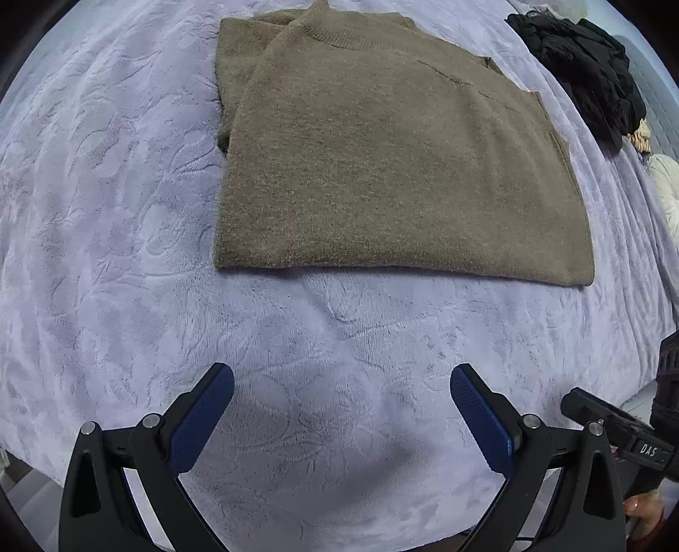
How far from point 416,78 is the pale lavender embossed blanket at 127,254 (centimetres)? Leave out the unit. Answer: 28.6
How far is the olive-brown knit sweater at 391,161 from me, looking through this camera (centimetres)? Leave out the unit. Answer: 17.1
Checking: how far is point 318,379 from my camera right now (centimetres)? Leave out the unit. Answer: 15.8
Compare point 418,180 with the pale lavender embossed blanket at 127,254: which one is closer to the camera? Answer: pale lavender embossed blanket at 127,254
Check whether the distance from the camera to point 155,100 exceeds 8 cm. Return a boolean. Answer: true
